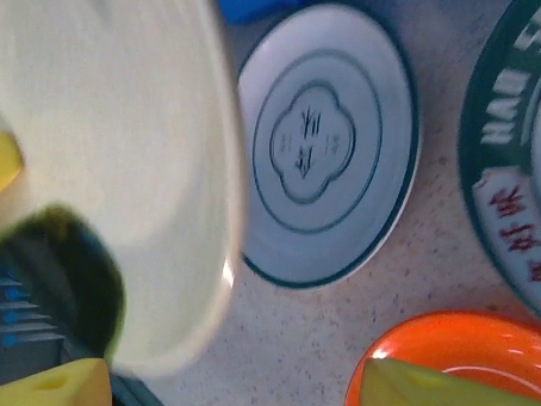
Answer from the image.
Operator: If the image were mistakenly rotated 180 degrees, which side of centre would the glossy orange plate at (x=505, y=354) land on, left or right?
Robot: Left.
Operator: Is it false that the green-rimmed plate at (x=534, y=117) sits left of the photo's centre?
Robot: Yes.
